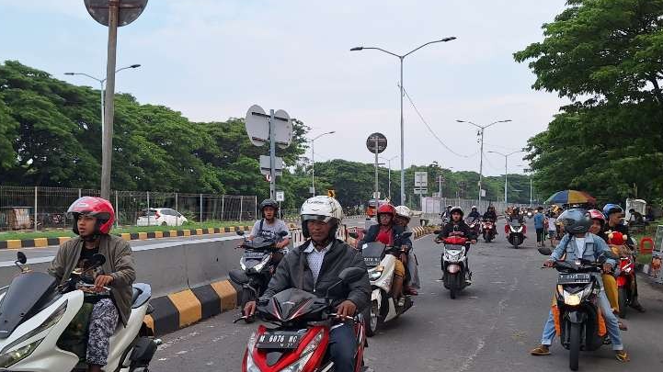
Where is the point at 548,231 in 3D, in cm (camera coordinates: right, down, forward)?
(793, 170, 2567)

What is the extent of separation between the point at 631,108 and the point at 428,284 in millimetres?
5905

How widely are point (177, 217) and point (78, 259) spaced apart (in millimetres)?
32844

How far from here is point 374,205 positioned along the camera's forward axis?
19.9 metres

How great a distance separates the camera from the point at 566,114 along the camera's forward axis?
55.6 ft

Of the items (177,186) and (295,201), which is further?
(295,201)

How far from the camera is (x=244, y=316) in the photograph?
157 inches

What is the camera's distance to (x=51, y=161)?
3647 cm

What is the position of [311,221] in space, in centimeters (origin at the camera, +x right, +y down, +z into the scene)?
(-12, 22, 418)

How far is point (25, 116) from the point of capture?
34557 millimetres

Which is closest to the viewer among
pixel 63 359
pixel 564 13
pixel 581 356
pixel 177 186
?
pixel 63 359

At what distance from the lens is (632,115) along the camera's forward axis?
48.5 feet

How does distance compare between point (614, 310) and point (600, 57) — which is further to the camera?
point (600, 57)

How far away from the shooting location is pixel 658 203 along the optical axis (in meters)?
37.6

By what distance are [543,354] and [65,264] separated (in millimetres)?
4770

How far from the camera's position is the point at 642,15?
14649 mm

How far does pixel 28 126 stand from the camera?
36092 millimetres

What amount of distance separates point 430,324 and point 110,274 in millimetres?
5224

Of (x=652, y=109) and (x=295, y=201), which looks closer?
(x=652, y=109)

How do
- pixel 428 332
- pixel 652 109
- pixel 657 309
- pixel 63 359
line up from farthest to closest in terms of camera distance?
pixel 652 109, pixel 657 309, pixel 428 332, pixel 63 359

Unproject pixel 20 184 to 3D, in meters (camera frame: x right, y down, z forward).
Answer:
(-16.70, -0.09, 36.86)

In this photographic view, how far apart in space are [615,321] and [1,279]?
5.73 meters

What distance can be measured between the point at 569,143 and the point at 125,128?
29663mm
